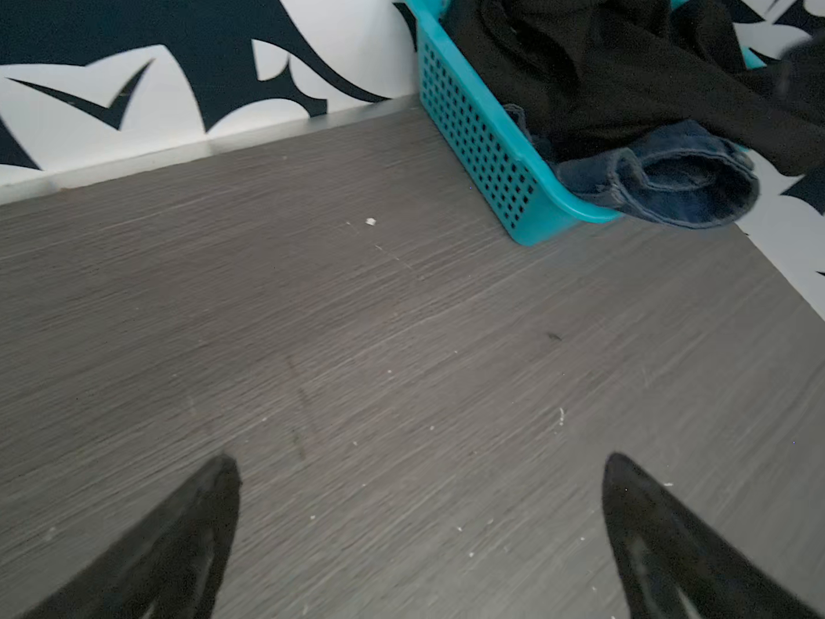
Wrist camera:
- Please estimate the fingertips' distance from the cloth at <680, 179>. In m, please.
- approx 0.274 metres
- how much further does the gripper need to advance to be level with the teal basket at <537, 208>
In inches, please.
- 9.1 inches along the approach axis.
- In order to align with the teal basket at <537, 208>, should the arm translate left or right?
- Right, I think.
